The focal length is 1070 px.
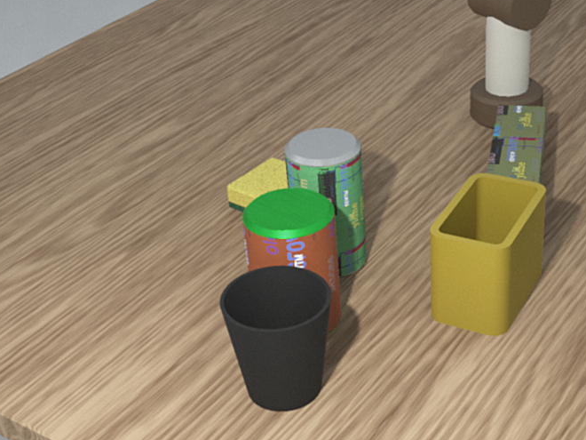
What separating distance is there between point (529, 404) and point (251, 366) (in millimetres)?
209

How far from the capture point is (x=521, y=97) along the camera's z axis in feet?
3.792

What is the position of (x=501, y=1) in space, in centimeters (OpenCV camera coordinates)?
(21.4, -22.5, 109.5)

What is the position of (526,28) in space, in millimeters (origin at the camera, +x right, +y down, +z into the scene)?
(243, -199, 1111)

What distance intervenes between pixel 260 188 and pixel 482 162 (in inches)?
9.44

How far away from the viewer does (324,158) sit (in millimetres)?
890

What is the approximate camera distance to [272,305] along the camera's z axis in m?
0.834

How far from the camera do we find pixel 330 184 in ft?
2.943

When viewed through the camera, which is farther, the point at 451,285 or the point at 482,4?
the point at 482,4

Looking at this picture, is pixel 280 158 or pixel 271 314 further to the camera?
pixel 280 158

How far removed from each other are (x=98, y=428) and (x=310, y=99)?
580 millimetres

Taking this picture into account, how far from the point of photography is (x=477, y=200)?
3.048 feet

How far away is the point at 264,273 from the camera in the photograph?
823 mm

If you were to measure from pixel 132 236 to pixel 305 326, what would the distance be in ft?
1.088

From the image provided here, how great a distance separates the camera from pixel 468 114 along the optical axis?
3.965 feet

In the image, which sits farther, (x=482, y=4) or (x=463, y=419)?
(x=482, y=4)

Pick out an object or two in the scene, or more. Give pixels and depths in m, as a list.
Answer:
- cup [283, 353]: 0.769 m
- bin [481, 269]: 0.839 m

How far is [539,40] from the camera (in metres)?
1.371
